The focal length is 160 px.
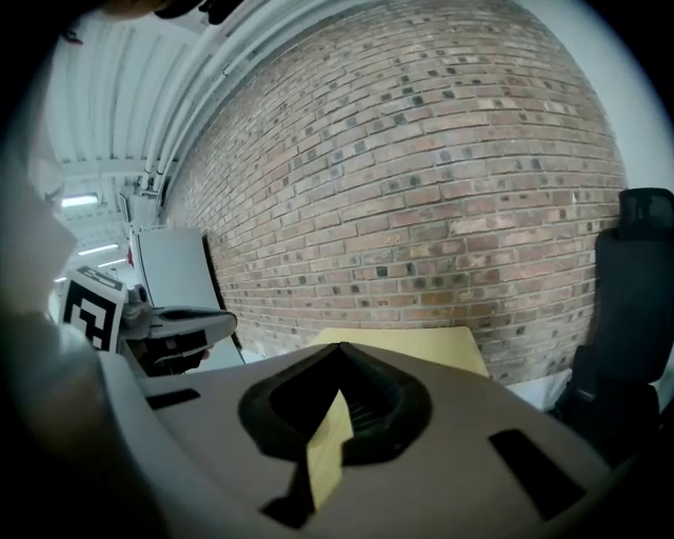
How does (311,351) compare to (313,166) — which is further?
(313,166)

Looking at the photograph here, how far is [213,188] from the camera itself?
0.966 metres

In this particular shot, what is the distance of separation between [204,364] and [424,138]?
1.869 meters

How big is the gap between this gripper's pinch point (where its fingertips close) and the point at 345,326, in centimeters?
64.1

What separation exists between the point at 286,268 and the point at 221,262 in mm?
723

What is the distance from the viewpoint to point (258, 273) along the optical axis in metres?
0.885

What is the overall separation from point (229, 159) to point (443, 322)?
59.19 inches

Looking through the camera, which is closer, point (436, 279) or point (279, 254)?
point (436, 279)

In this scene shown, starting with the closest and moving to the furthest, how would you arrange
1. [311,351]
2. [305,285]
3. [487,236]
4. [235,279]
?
[311,351] < [487,236] < [305,285] < [235,279]

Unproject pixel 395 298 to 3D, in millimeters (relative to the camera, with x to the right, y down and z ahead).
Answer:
(212, 134, 578)

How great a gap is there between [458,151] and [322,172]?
503 millimetres

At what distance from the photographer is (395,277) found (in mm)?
564

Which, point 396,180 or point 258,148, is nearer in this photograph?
point 396,180

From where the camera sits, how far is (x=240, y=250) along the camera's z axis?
0.924m

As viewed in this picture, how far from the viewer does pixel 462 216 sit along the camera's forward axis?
0.426 meters

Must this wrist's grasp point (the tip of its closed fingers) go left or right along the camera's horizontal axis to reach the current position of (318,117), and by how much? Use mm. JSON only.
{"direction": "left", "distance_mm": 85}

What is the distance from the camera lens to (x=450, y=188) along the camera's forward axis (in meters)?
0.423

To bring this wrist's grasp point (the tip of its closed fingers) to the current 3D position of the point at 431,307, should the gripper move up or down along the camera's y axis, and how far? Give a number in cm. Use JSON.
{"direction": "down", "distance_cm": 11.1}

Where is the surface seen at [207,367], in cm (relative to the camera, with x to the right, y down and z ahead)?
(-104.1, 82.7, 90.0)

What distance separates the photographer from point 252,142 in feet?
2.353

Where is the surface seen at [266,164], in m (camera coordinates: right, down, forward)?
(-0.377, -0.511, 0.701)

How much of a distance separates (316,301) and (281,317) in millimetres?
301

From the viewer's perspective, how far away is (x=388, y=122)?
1.458 ft

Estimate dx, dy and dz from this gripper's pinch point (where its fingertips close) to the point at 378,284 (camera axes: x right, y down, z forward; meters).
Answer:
(0.156, 0.029, 0.490)

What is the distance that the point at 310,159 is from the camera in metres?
0.600

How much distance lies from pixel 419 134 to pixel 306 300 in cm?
83.4

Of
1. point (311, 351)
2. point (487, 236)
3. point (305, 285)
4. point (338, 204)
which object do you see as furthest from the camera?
point (305, 285)
